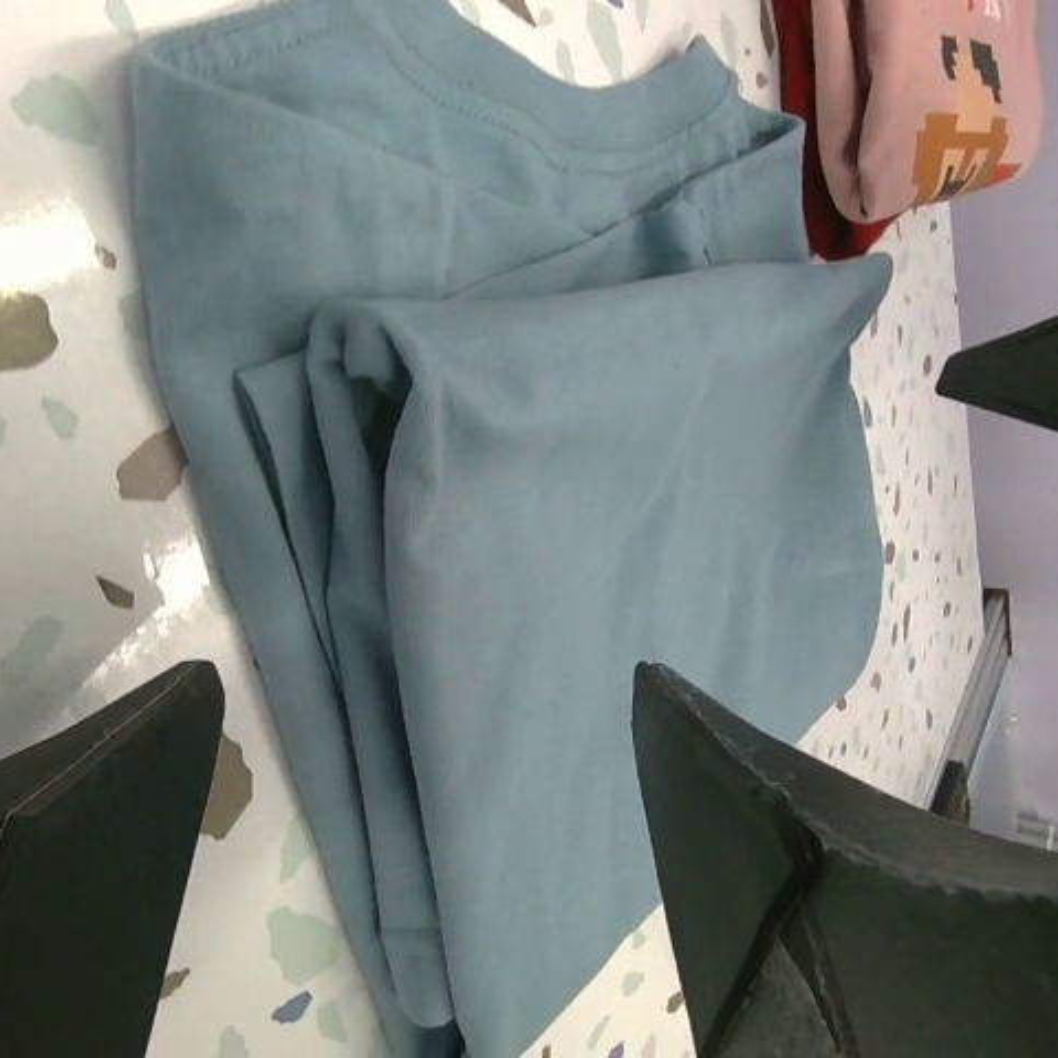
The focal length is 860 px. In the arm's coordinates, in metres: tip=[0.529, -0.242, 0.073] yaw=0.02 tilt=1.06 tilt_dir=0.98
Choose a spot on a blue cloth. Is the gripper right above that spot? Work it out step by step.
Blue cloth: pixel (503, 336)
Where the gripper would land: (246, 639)
Error right in the image ≈ 0.043 m
Error up in the image ≈ 0.067 m
Image right, in the arm's axes = (cos(yaw), sin(yaw)) = (cos(0.02), sin(0.02)) = (1.000, 0.020)
Image up, in the arm's axes = (-sin(yaw), cos(yaw)) = (-0.020, 1.000)
Move = error right × image right + error up × image up = 0.043 × (1.000, 0.020) + 0.067 × (-0.020, 1.000) = (0.042, 0.068) m
Target = tip + move = (0.529, -0.242) + (0.042, 0.068) = (0.571, -0.174) m
Distance to move = √(0.042² + 0.068²) = 0.080 m
Lined up (within 0.02 m)? 0.080 ≥ 0.02, so no
